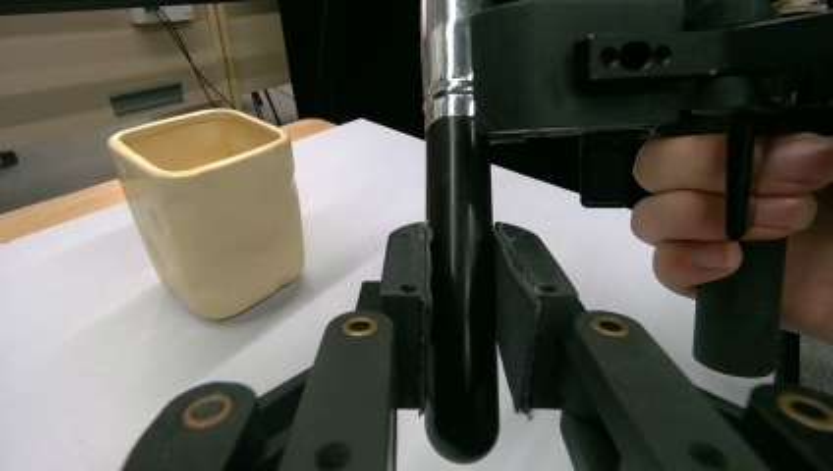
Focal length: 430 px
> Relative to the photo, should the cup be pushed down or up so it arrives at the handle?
Down
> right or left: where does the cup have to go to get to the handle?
Right
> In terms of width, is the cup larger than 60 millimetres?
Yes
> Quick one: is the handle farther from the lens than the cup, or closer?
Closer
